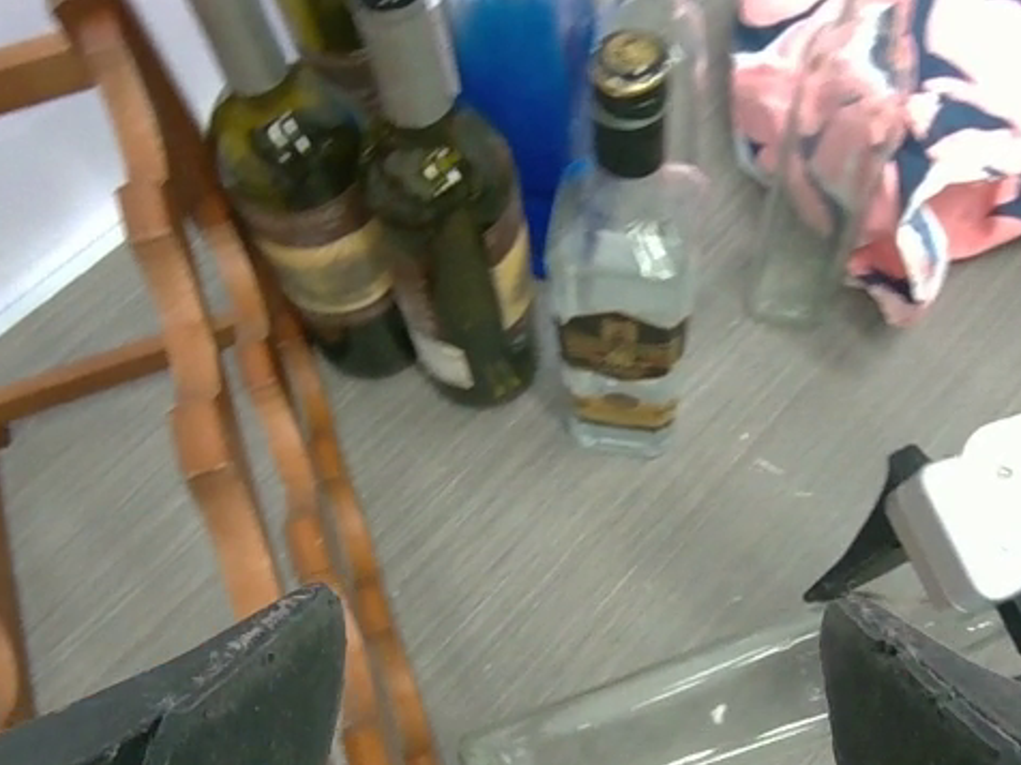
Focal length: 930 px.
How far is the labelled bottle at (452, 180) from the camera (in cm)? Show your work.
True size ≈ 6.9 cm
Opposite edges: (369, 207), (512, 162)
Size in pixels = sqrt((512 - 369)^2 + (207 - 162)^2) = 150 px
Distance from the camera = focal length * true size / size in pixels = 930 * 6.9 / 150 = 42.8 cm
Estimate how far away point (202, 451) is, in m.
0.293
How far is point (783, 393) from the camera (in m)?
0.584
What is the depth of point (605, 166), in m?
0.363
